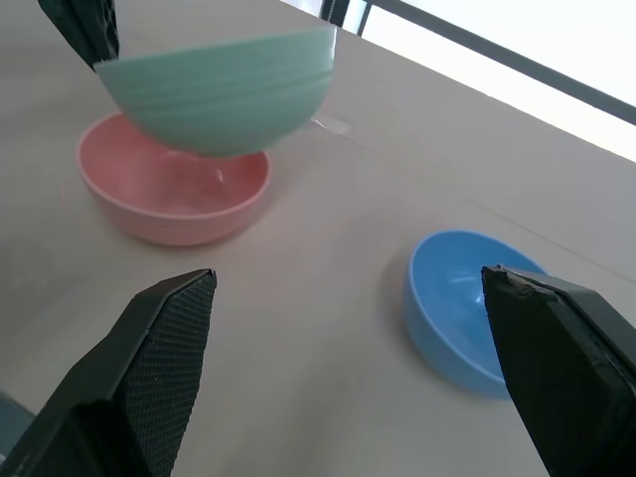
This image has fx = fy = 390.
1. Please determine whether the spot at pixel (512, 393) is closer to the camera than the spot at pixel (444, 173). Write 1 for yes and 0 for no.
1
2. Verify: the spot at pixel (485, 192) has smaller depth from the camera than the spot at pixel (416, 390). Write 1 for yes and 0 for no.
0
3. camera to the spot at pixel (212, 95) distance pls
(Unit: cm) Digits only.
19
4. Depth to the spot at pixel (627, 289), please. (Unit: cm) Digits only.
41
